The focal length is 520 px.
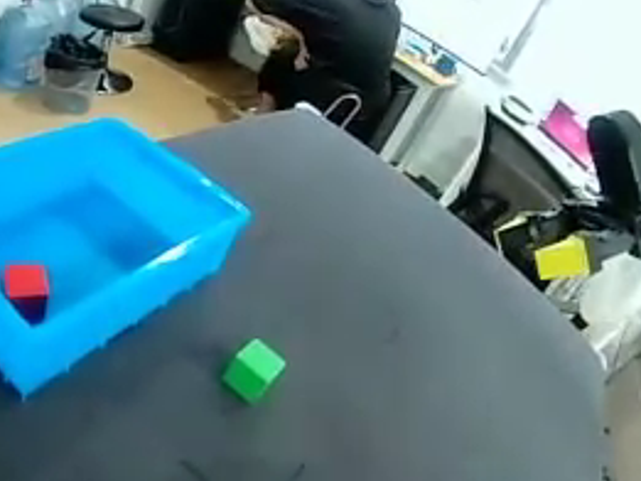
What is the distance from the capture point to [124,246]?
0.42 m

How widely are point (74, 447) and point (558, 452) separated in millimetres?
526

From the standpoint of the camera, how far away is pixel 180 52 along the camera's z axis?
2.80m

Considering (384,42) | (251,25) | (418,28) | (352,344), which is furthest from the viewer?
(418,28)

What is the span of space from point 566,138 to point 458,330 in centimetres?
246.3

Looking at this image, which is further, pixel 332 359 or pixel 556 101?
pixel 556 101

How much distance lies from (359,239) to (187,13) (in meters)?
2.52

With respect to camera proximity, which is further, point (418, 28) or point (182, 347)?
point (418, 28)

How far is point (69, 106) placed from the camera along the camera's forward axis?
6.305 feet

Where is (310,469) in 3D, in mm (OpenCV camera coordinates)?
(-2, 161, 344)

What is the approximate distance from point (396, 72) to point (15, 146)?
77.68 inches

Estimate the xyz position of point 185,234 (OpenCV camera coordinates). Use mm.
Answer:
(-118, -6, 447)

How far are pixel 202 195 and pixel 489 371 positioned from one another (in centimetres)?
37.6

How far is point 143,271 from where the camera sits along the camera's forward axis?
1.017 ft

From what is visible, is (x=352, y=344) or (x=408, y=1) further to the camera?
(x=408, y=1)

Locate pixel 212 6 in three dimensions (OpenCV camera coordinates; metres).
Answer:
(-0.532, -1.398, 2.788)

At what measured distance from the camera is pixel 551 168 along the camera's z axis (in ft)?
4.44

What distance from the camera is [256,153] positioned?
682 millimetres

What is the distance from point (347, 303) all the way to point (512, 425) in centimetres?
22.8

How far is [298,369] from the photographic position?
1.357 ft

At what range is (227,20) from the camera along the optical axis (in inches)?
116.52

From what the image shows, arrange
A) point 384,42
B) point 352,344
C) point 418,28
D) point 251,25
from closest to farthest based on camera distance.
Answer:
point 352,344 < point 384,42 < point 251,25 < point 418,28

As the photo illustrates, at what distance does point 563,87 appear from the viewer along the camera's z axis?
2.75 m
